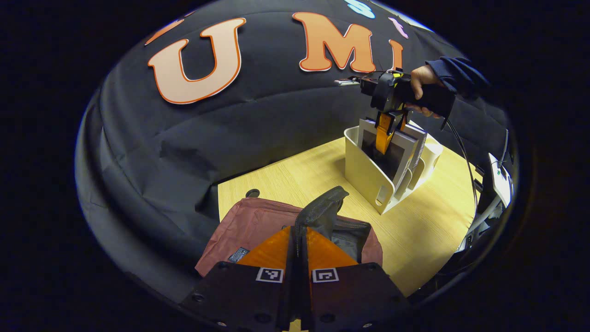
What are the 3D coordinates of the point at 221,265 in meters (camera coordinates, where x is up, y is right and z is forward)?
(-0.064, -0.043, 0.062)

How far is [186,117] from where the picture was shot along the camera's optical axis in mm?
350

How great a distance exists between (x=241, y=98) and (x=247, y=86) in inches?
1.90

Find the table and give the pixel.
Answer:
[428, 226]

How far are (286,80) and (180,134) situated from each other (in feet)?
1.323

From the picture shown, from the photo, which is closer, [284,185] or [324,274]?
[324,274]

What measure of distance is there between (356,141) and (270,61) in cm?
39.7

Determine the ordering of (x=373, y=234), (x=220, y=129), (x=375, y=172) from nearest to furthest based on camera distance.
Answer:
(x=373, y=234) < (x=375, y=172) < (x=220, y=129)

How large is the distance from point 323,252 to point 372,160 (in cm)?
32.6

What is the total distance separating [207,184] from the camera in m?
0.559

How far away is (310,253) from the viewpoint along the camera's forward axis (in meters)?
0.090

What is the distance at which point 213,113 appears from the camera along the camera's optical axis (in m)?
0.381

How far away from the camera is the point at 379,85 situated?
0.173 m

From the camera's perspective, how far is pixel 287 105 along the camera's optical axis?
17.95 inches

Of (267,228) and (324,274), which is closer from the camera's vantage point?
(324,274)

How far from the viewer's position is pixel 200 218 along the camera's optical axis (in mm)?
435

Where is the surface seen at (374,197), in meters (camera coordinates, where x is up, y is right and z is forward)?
(-0.094, 0.240, 0.386)

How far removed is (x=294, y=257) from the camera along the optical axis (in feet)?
0.282
